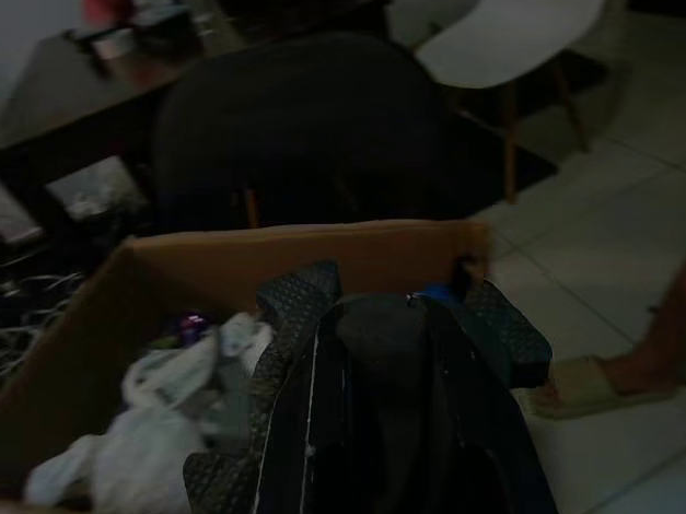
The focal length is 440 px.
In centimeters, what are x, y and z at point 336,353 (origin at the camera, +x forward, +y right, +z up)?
(8.1, -0.1, -1.8)

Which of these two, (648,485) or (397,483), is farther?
(648,485)

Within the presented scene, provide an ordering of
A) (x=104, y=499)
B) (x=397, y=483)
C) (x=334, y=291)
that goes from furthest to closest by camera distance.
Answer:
(x=104, y=499) → (x=334, y=291) → (x=397, y=483)

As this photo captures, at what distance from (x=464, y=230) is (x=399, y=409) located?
39.2 cm

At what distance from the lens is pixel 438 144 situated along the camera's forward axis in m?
0.56

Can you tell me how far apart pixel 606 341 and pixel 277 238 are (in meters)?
0.81

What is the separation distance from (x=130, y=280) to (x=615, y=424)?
88.7 centimetres

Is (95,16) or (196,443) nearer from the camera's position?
(196,443)

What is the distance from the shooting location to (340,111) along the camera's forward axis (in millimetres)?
561

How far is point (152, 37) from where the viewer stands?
891 mm

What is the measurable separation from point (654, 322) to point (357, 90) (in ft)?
2.28

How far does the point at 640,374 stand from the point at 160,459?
2.807 feet

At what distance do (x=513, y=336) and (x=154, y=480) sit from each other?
31.8 cm

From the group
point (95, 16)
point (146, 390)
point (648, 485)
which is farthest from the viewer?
point (95, 16)

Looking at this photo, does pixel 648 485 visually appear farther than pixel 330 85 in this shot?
Yes

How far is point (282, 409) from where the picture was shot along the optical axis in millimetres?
75

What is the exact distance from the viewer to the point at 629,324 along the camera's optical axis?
97.3 centimetres

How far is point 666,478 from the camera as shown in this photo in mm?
780

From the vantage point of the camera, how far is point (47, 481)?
0.36m

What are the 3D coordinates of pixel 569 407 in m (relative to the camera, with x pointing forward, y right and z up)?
(0.871, 0.441, -0.294)

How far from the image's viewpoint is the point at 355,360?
8.3 cm

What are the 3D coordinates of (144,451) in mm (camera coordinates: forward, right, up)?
(342, -152, -149)

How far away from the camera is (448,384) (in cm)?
7.2
